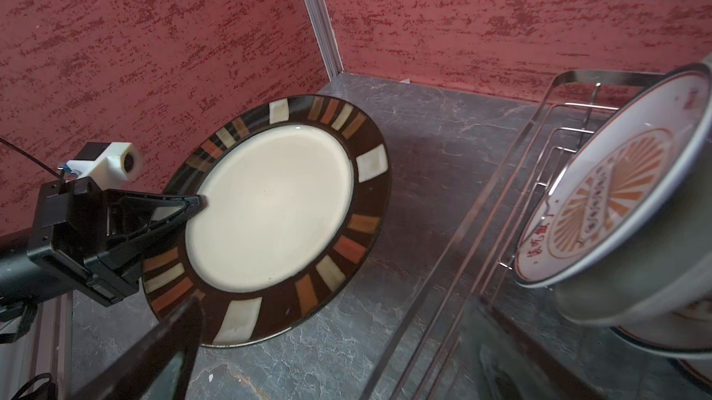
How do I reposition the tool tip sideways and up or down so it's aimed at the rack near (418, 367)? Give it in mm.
right by 84 millimeters and down by 180 millimeters
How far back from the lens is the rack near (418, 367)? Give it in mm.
roughly 244 millimeters
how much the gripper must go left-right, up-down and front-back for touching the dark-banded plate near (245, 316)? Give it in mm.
left by 53 millimeters, down by 75 millimeters and forward by 51 millimeters
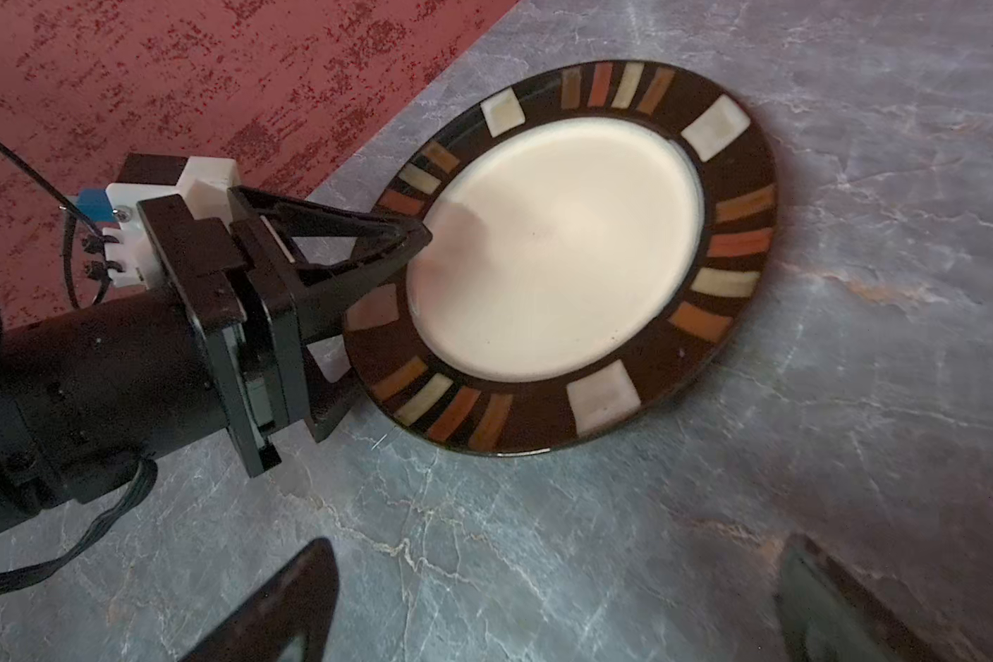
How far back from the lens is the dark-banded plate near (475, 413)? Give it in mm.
roughly 203 millimeters
